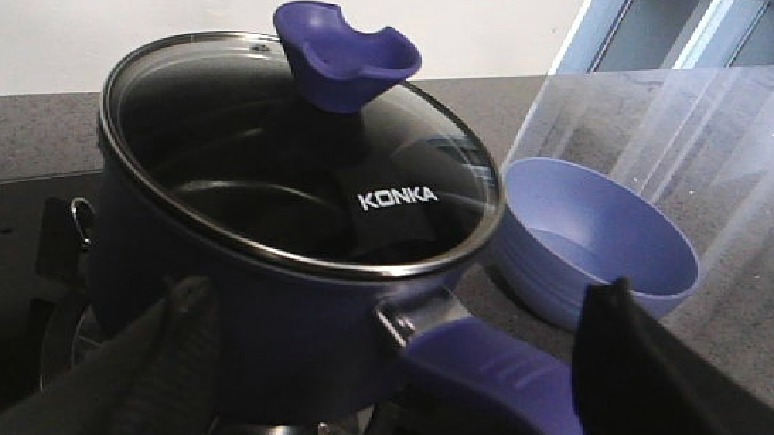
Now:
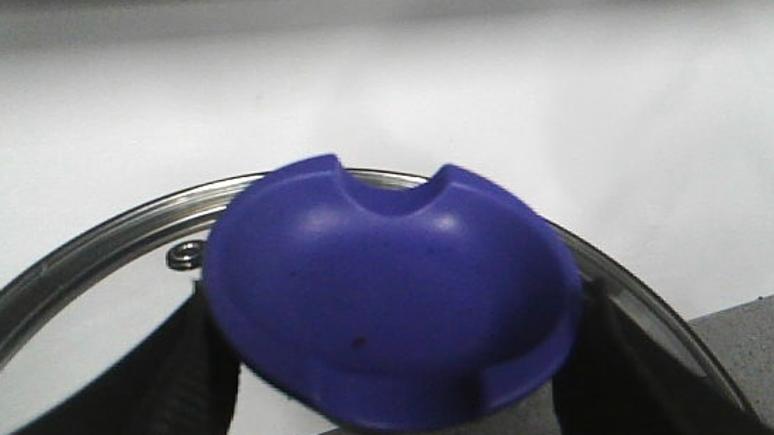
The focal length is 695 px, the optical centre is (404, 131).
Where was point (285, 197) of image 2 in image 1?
moved
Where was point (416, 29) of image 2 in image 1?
out of view
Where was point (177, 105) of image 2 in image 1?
out of view
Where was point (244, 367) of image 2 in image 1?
on the gripper
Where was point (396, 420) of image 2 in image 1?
moved
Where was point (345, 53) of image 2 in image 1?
out of view
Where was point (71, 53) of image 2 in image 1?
out of view
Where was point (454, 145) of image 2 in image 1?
out of view
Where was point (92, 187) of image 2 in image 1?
out of view
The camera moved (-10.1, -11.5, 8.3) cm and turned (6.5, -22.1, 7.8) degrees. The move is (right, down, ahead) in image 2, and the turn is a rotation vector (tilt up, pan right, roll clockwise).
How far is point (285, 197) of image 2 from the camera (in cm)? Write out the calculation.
In image 1: it moved, so can't triangulate
Depth by eye ≈ 12.4 cm
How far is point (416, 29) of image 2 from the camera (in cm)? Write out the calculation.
In image 1: out of view, so can't triangulate
Depth by eye ≈ 33.7 cm
